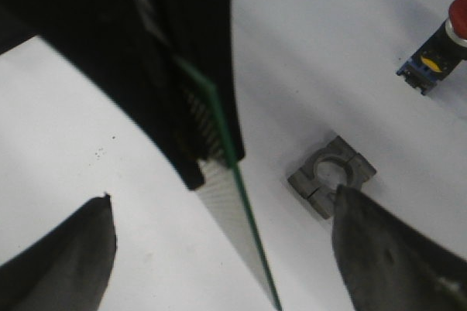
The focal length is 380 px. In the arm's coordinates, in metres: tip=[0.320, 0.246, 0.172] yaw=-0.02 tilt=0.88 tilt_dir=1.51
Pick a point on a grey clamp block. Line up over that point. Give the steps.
Grey clamp block: pixel (338, 152)
Spot straight below the gripper: (224, 220)
Offset right in the image ~ 0.091 m
Offset up in the image ~ 0.081 m
Image right, in the arm's axes = (cos(yaw), sin(yaw)) = (cos(-0.02), sin(-0.02)) = (1.000, -0.020)
Image up, in the arm's axes = (-sin(yaw), cos(yaw)) = (0.020, 1.000)
Move = offset right * image right + offset up * image up = 0.091 * (1.000, -0.020) + 0.081 * (0.020, 1.000) = (0.093, 0.079) m
Target = tip + move = (0.320, 0.246) + (0.093, 0.079) = (0.413, 0.325) m
Length of the move = sqrt(0.093**2 + 0.079**2) = 0.122 m
Lined up before the move (within 0.02 m)? 0.122 >= 0.02, so no
